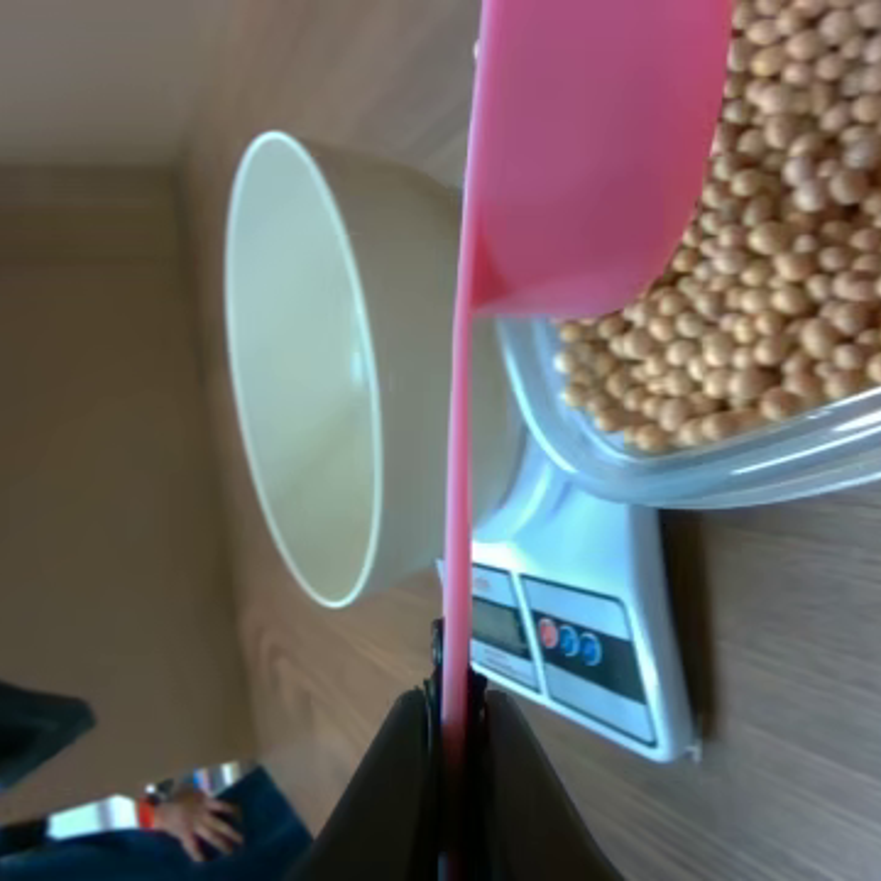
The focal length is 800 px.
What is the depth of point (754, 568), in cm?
23.9
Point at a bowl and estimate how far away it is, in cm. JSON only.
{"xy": [360, 211], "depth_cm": 22.8}
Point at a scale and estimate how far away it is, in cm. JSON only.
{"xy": [573, 622], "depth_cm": 29.5}
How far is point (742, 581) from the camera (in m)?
0.244
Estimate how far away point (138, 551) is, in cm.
100.7
